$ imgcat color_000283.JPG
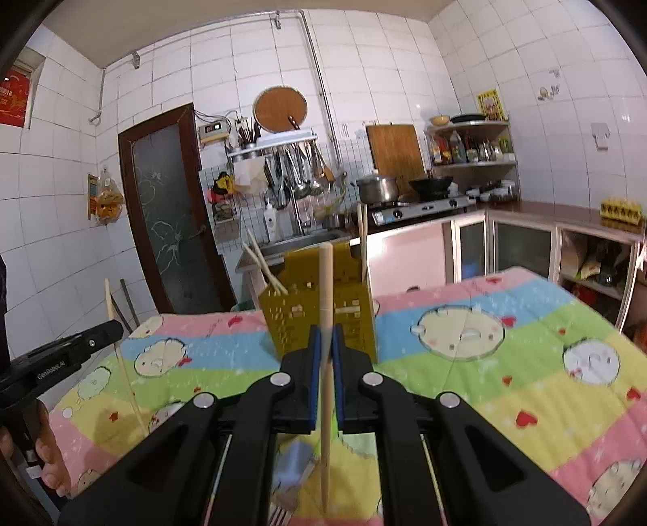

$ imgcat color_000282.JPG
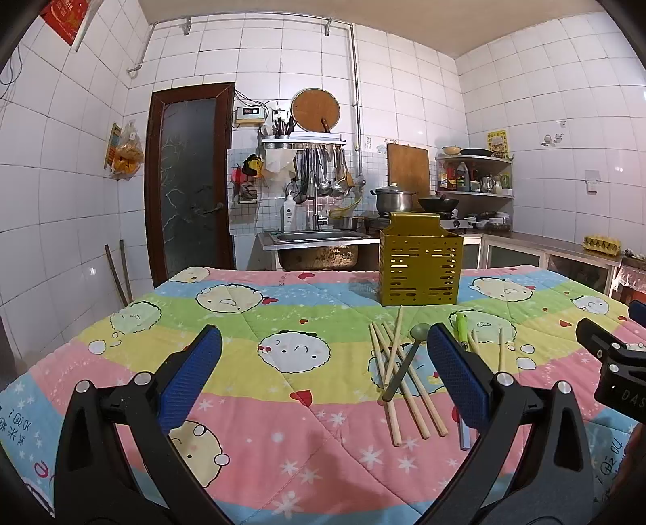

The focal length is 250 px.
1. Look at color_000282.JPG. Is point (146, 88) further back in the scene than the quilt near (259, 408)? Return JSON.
{"result": true}
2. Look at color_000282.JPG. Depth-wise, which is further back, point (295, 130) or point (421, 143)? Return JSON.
{"result": "point (421, 143)"}
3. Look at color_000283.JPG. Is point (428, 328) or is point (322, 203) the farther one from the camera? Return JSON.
{"result": "point (322, 203)"}
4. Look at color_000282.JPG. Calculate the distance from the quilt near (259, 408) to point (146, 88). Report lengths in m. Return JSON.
{"result_m": 2.14}
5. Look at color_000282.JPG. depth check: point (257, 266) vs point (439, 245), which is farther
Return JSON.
{"result": "point (257, 266)"}
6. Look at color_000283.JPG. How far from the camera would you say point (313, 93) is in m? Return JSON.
{"result_m": 1.49}
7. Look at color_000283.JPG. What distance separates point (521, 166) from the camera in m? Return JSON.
{"result_m": 1.39}
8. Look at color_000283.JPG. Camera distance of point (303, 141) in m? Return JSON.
{"result_m": 1.52}
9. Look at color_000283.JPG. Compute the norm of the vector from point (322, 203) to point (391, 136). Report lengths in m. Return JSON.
{"result_m": 0.78}
